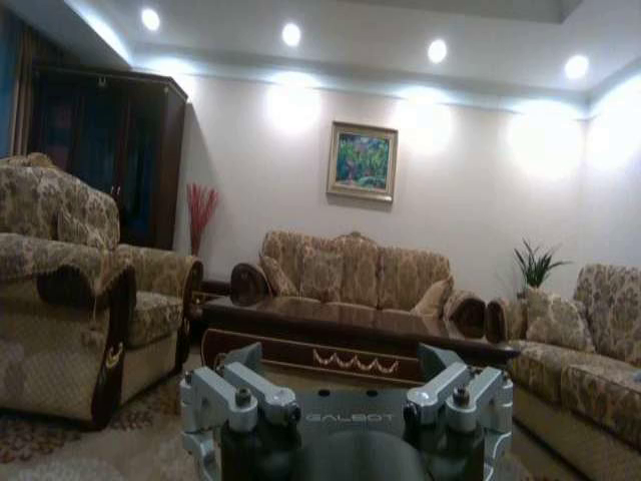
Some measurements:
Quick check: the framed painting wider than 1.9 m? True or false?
False.
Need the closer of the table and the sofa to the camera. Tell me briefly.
That would be the table.
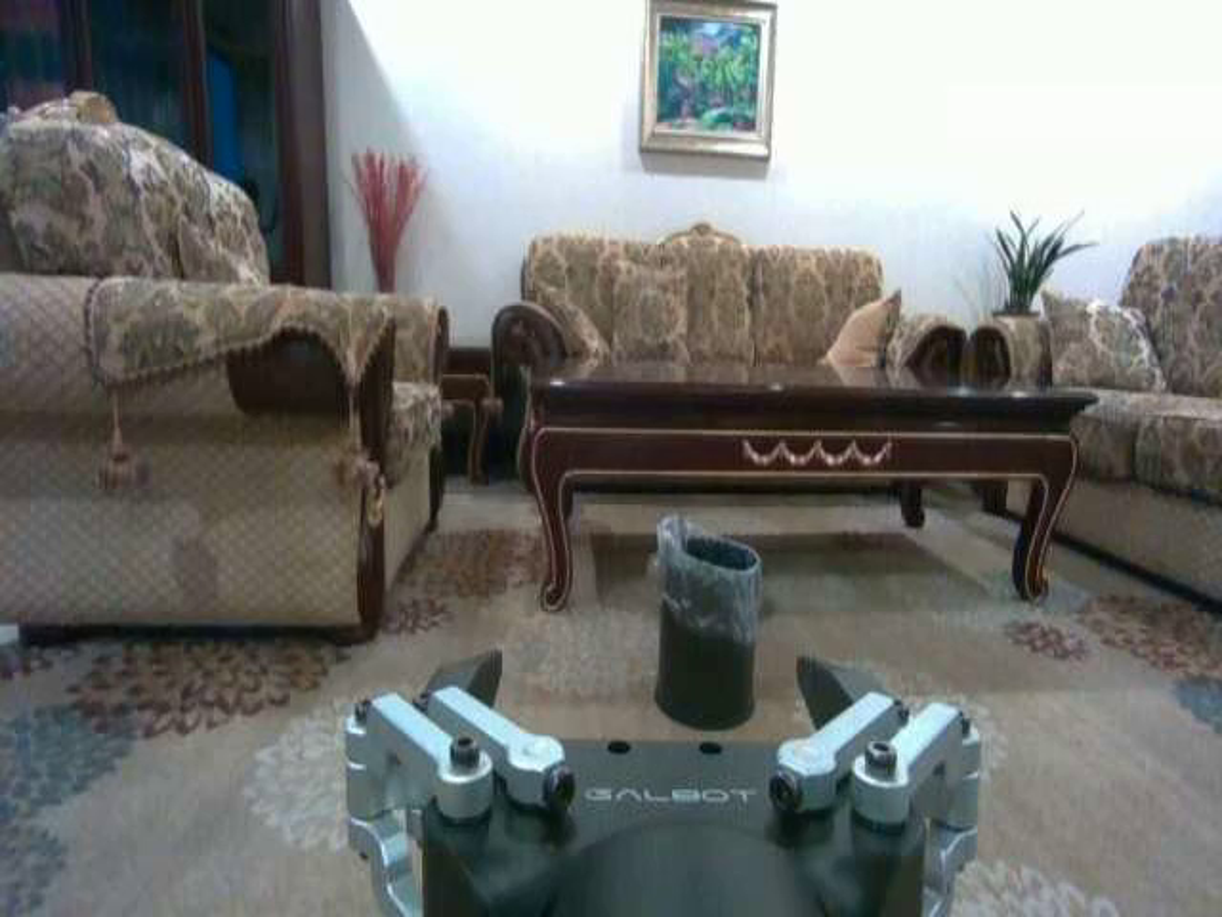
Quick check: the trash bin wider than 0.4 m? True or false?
False.
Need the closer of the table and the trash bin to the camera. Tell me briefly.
That would be the trash bin.
